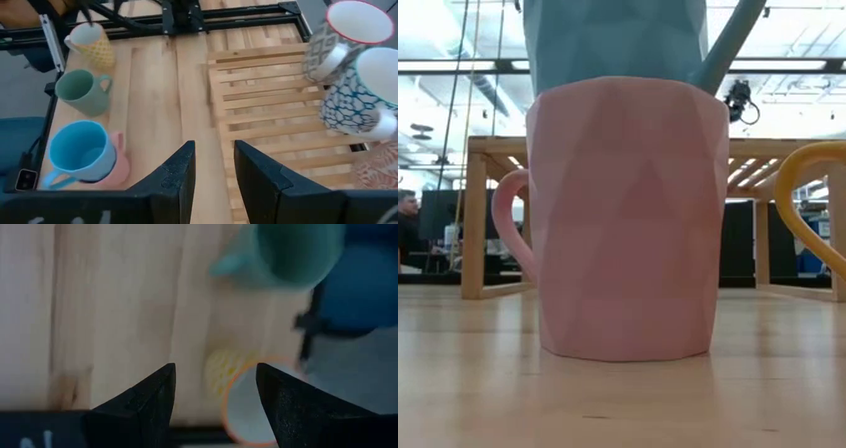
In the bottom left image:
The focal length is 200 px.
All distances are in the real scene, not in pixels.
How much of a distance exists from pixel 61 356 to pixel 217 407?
21.9 centimetres

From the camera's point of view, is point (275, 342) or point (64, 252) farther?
point (275, 342)

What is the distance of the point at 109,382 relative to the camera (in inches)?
10.15

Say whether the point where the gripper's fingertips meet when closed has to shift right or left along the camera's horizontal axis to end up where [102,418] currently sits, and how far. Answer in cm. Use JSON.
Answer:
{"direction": "left", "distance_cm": 3.0}

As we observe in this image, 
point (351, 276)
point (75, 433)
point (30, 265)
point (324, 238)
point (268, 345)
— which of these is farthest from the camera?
point (351, 276)

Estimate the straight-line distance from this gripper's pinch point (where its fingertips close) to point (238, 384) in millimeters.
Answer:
82

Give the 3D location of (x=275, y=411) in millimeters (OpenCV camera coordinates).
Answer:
(32, 31, 85)

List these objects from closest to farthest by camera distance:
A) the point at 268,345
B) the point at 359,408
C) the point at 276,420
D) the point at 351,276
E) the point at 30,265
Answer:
the point at 359,408 → the point at 276,420 → the point at 30,265 → the point at 268,345 → the point at 351,276

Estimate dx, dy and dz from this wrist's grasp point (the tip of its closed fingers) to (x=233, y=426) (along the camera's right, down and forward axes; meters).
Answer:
(0.020, 0.062, 0.073)

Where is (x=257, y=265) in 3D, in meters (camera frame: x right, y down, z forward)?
(0.051, -0.064, 0.179)

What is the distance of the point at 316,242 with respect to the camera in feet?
0.65

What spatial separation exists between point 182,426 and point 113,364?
133mm

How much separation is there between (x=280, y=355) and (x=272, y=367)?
0.24 m

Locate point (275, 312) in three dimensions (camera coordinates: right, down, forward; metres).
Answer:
(0.112, -0.039, 0.302)

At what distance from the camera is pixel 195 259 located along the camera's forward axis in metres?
0.26

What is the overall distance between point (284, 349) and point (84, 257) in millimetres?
301

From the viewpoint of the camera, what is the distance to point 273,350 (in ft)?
1.02

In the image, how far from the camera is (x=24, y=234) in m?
0.21

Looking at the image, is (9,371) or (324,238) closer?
(324,238)

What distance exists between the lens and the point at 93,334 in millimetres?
245

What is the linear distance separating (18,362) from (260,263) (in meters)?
0.28

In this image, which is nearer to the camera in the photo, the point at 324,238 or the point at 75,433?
the point at 75,433

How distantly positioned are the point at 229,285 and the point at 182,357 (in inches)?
4.66

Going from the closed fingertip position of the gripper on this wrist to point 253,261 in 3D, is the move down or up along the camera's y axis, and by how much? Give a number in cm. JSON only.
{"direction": "up", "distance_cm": 8.8}

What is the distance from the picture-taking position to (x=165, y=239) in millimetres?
248

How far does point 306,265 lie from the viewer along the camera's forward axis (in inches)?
7.88

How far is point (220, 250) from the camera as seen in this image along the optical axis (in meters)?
0.27
